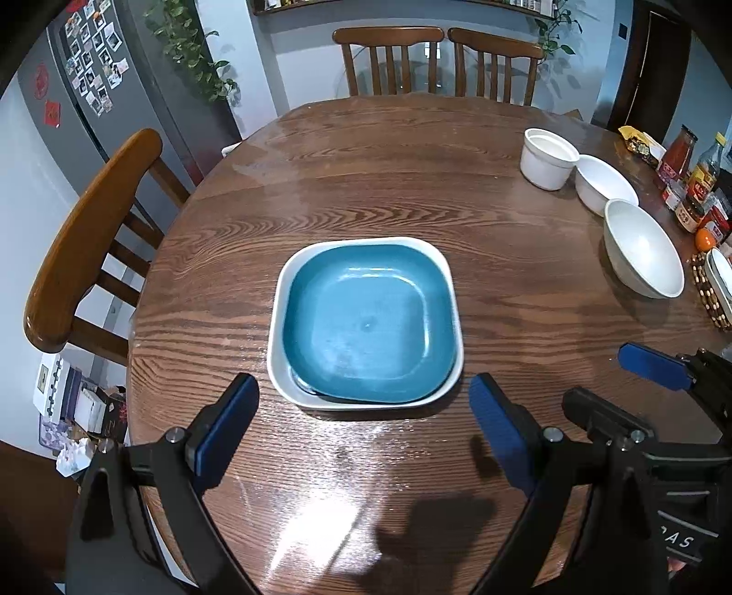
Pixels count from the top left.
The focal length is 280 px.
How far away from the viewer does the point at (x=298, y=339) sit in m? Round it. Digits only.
0.21
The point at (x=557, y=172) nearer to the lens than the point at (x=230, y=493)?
no
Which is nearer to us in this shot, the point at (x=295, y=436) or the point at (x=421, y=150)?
point at (x=295, y=436)
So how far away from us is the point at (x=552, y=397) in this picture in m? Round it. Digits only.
0.19
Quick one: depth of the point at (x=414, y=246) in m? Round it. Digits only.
0.24
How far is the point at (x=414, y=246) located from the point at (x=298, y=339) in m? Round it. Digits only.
0.12
